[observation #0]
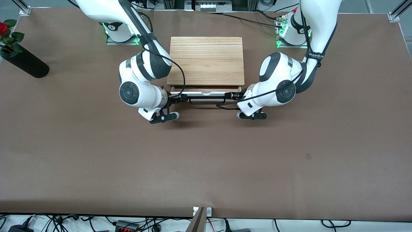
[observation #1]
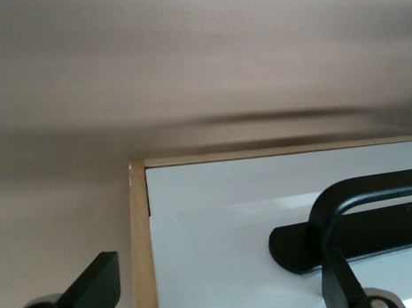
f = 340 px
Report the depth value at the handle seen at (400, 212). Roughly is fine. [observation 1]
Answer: 22 cm
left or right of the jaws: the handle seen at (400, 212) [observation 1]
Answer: right
